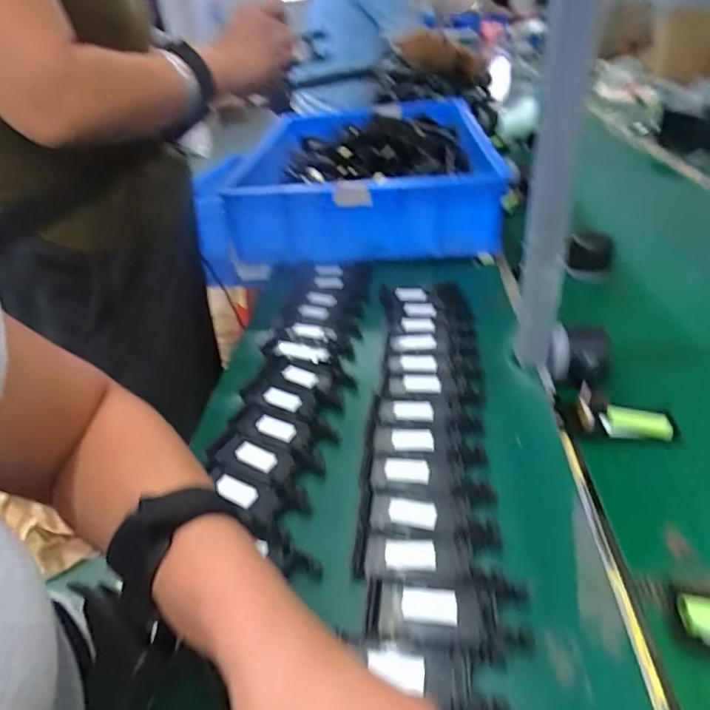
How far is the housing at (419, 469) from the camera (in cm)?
43.5
